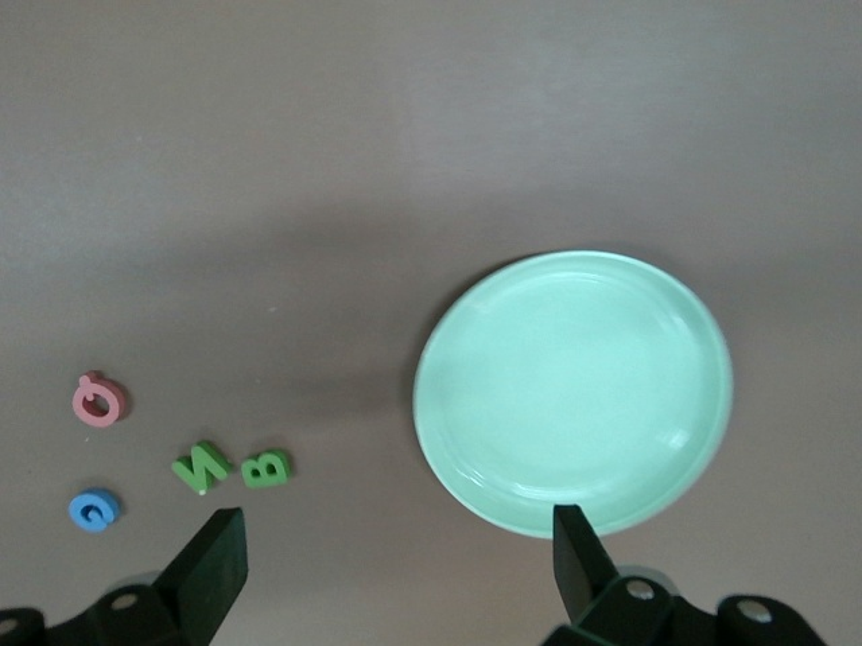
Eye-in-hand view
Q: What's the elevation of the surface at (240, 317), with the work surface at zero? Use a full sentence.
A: Measured up from the work surface, the surface at (240, 317) is at 0.0 centimeters.
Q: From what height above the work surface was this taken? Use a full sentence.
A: The camera is 33.0 centimeters above the work surface.
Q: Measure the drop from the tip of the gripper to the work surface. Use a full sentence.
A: The fingertips are 18.9 centimeters off the work surface.
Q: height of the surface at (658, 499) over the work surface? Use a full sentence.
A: The surface at (658, 499) is 2.5 centimeters above the work surface.
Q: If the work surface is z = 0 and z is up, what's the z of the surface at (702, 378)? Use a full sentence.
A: The surface at (702, 378) is 1.6 centimeters above the work surface.
